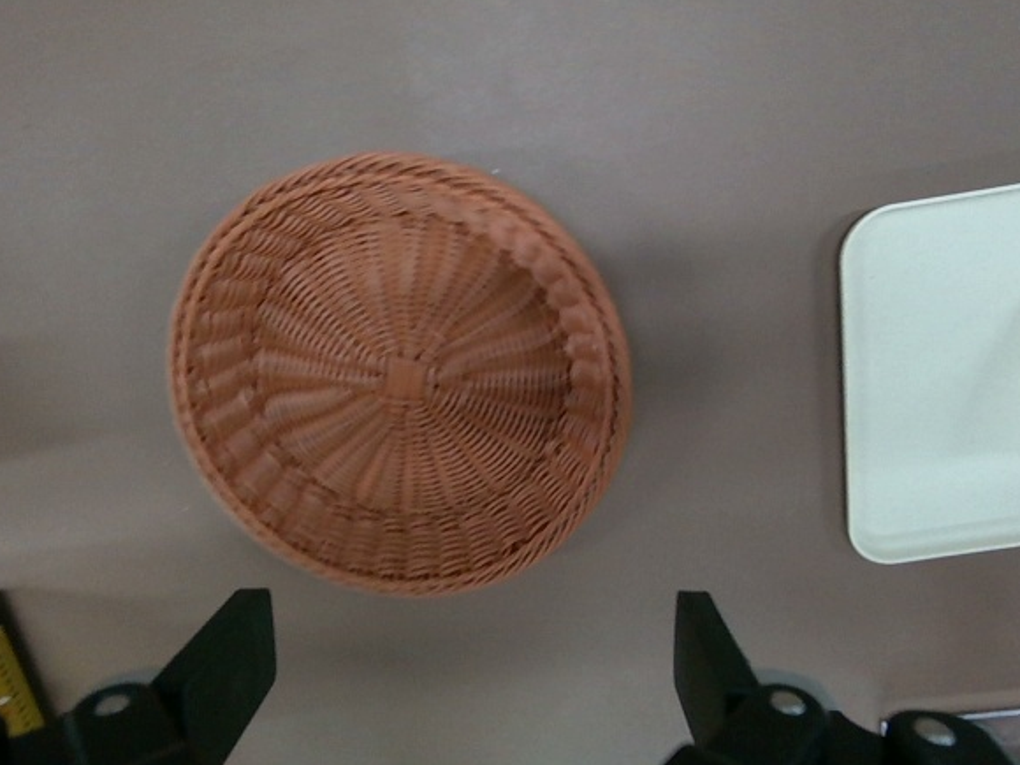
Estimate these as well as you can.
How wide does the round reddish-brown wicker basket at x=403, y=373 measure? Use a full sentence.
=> Edge to edge, the round reddish-brown wicker basket at x=403, y=373 spans 11.3 in.
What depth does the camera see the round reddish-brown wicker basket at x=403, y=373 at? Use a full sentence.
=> The estimated depth of the round reddish-brown wicker basket at x=403, y=373 from the camera is 18.6 in.
